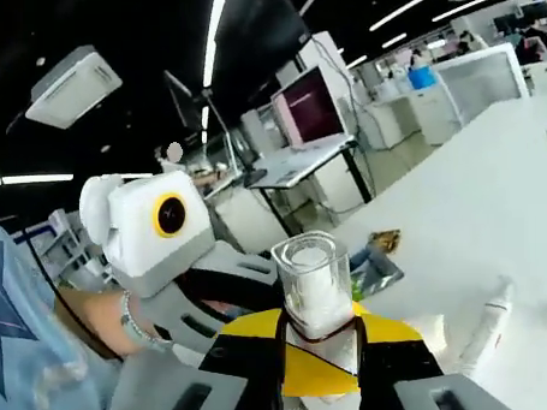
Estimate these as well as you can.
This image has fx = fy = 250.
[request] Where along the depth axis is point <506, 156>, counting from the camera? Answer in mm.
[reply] 367 millimetres
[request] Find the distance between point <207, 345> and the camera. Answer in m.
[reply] 0.12 metres
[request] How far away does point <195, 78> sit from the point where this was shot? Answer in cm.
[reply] 330 centimetres
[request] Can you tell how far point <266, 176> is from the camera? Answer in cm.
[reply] 88 centimetres
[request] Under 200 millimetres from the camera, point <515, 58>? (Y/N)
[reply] N
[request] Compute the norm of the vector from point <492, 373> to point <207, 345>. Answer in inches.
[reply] 9 inches
